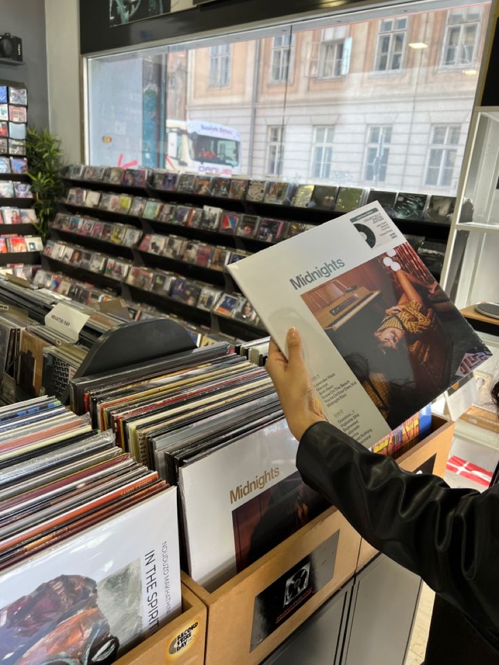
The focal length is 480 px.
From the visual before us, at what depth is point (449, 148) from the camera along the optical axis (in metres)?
3.06

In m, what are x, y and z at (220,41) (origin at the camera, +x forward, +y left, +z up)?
(4.03, 0.25, 2.46)

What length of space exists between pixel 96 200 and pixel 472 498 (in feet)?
16.2

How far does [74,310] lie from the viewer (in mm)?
1221

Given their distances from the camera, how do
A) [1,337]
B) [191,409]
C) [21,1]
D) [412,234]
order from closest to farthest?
[191,409], [1,337], [412,234], [21,1]

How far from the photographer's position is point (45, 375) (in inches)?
47.5

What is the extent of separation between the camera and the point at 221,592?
725 millimetres

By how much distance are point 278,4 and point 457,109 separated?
1.49 m

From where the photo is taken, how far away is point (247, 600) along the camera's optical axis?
0.77m

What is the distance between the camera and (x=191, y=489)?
73 cm

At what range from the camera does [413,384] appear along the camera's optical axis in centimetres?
85

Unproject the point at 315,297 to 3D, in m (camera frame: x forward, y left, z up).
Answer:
(0.76, -0.10, 0.05)

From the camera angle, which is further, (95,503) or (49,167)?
(49,167)

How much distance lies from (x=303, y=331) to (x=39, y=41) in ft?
20.2

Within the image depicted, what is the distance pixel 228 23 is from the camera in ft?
12.1

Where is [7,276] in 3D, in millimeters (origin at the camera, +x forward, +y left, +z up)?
(1784, 902, 210)

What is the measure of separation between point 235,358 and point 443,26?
9.64 feet

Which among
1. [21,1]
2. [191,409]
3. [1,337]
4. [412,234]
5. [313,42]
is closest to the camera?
[191,409]

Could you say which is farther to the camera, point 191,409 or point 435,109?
point 435,109

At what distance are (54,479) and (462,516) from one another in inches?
22.5

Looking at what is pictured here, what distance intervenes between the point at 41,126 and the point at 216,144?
244 cm

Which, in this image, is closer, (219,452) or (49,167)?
(219,452)

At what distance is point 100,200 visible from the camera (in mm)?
4883
